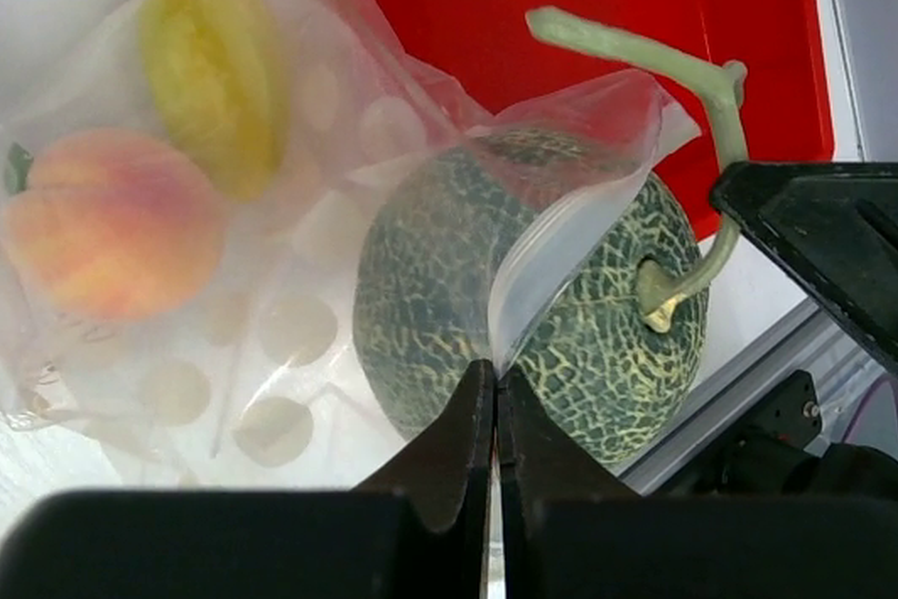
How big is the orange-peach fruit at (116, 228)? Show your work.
Real span ≈ 8.4 cm
Opposite edges: (63, 310), (170, 147)
Span in pixels = √((170 − 63)² + (310 − 147)²) = 195 px
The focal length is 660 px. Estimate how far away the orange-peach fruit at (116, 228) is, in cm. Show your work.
Depth = focal length × real span / span in pixels = 660 × 8.4 / 195 = 28.4 cm
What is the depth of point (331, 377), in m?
0.34
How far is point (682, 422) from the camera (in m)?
0.52
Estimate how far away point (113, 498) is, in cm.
3.3
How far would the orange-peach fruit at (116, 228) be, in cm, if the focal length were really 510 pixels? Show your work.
Depth = focal length × real span / span in pixels = 510 × 8.4 / 195 = 22.0 cm
